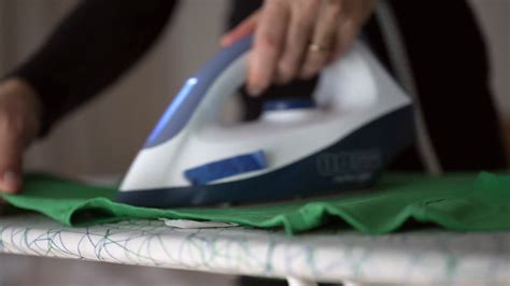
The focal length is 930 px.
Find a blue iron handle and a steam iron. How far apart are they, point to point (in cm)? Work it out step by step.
Blue iron handle: at (195, 94), depth ≈ 80.1 cm
Steam iron: at (272, 140), depth ≈ 81.7 cm
Difference in the image plane ≈ 7.8 cm
Depth difference = 81.7 − 80.1 = 1.6 cm
Total distance = √(difference in the image plane² + depth difference²) = √(7.8² + 1.6²) = 8.0 cm
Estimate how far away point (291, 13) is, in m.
0.839
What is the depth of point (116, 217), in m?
0.672
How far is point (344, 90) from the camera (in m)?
0.939
